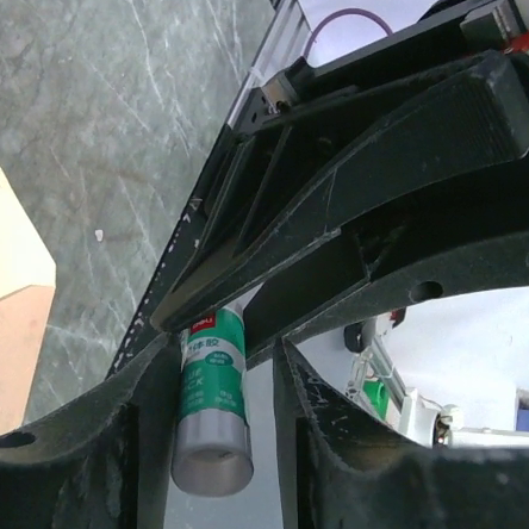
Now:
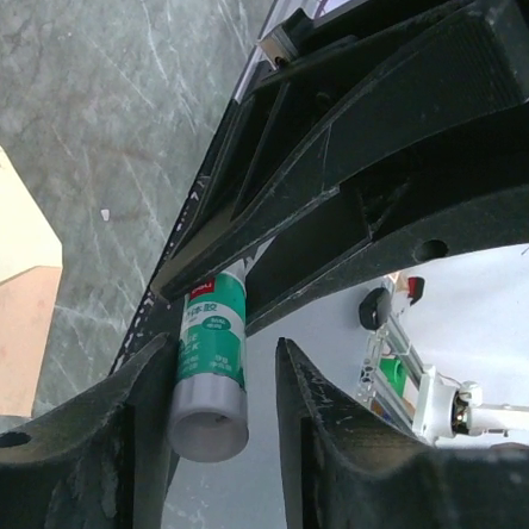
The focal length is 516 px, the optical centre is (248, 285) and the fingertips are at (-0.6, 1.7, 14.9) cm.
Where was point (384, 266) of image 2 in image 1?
[381, 305]
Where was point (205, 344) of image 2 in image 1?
[209, 380]
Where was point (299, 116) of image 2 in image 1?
[300, 157]
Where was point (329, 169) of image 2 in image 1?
[332, 212]
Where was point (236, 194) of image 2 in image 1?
[238, 231]
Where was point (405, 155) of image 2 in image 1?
[402, 199]
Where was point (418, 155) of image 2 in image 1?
[414, 199]
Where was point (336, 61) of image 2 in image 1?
[339, 109]
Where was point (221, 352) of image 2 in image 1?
[225, 387]
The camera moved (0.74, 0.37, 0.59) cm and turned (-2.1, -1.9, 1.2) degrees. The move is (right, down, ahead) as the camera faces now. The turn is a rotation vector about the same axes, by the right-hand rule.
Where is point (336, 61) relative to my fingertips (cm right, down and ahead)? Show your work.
In image 1: (339, 109)
Lens distortion: small
With the camera's turn undone = (339, 109) rotated by (2.1, 1.9, -1.2) degrees = (354, 84)
Shift in y = 84 - 61 = 23 px
Pixels from centre = 84 - 285 = -201 px
Depth = (focal length × move down - pixels from centre × move ahead) / shift = (516 × 0.37 - (-201) × 0.59) / 23 = (190.92 - (-118.59)) / 23 = 309.51 / 23 = 13.5 cm
Right of the camera = (x - centre x) × depth / focal length = (336 - 248) × 13.5 / 516 = 2.3 cm
Down from the camera = (y - centre y) × depth / focal length = (61 - 285) × 13.5 / 516 = -5.9 cm
Offset = (right, down, depth) - fingertips = (2.3, -5.9, 13.5) - (-0.6, 1.7, 14.9) = (2.9, -7.6, -1.4) cm
If I closed now, would that point be between the fingertips? no
